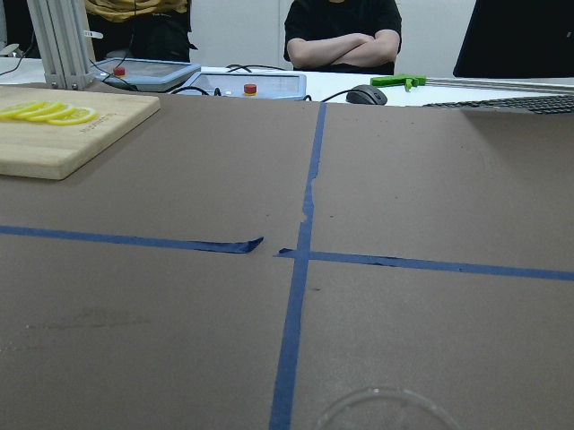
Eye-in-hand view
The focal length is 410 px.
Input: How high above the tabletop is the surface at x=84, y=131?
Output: Around 1.9 cm.
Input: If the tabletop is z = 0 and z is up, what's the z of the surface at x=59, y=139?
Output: Around 1.9 cm.
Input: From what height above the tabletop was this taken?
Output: Around 18.3 cm.
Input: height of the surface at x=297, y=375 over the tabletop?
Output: Around 0.0 cm.
